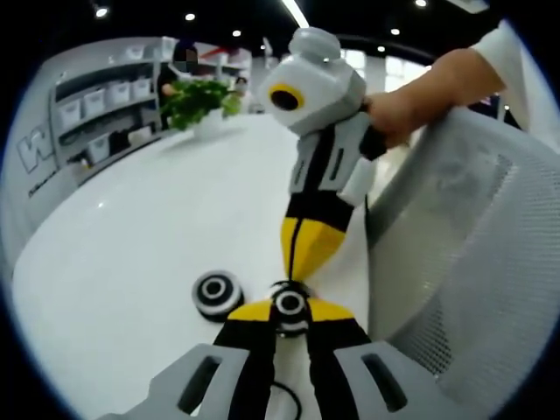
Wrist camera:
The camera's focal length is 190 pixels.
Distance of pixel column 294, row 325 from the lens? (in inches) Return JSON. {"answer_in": 4.4}
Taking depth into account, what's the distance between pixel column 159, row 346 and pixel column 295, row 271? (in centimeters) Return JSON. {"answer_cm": 13.6}
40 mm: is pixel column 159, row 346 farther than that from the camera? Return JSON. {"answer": true}
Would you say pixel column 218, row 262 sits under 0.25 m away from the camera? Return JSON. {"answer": true}
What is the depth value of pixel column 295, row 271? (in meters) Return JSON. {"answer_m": 0.127}
